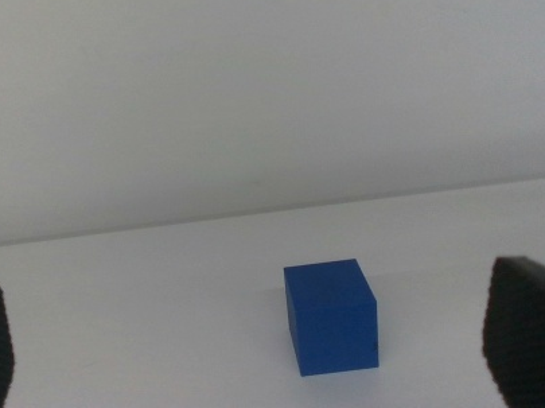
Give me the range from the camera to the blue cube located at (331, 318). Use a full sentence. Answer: From the viewpoint of this photo, the blue cube located at (331, 318) is 37.1 centimetres away.
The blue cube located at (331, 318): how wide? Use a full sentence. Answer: A grasp on the blue cube located at (331, 318) requires a jaw opening of about 5.4 centimetres.
